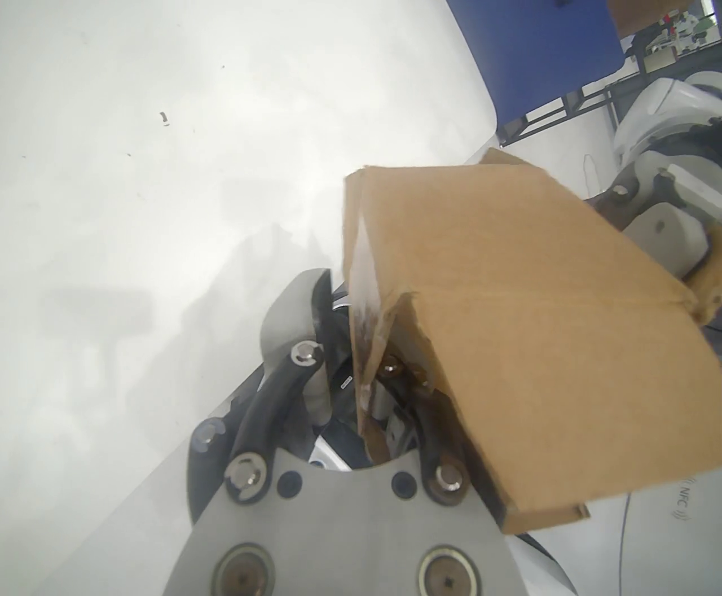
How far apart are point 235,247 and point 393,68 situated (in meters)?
0.33

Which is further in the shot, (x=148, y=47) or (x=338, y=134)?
(x=338, y=134)

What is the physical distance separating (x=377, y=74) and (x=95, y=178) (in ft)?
1.09

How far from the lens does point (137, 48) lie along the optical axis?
7.76 inches

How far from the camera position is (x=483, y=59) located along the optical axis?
0.46m

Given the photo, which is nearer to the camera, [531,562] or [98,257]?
[98,257]

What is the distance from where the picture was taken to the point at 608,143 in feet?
10.01

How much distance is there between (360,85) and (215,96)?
6.99 inches

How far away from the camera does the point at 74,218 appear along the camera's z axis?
0.591 ft

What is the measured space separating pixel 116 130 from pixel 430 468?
290mm

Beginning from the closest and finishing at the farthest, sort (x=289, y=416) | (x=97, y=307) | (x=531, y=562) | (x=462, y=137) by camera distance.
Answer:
(x=289, y=416)
(x=97, y=307)
(x=531, y=562)
(x=462, y=137)

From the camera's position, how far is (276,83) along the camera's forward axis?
26.2cm

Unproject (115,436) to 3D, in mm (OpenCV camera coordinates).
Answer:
(-178, 104, 192)

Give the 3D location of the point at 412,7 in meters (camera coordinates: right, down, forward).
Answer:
(0.092, -0.436, 0.374)

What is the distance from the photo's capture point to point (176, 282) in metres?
0.22

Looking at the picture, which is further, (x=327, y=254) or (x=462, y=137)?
(x=462, y=137)

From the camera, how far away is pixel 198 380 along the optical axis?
0.736 feet

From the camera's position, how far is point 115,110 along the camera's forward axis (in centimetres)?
19.2

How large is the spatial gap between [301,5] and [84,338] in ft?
1.28

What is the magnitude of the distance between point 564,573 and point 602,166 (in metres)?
4.11

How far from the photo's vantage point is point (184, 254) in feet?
0.72

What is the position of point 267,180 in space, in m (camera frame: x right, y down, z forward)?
(-0.080, -0.113, 0.258)

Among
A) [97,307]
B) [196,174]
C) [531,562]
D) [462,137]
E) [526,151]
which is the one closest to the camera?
[97,307]
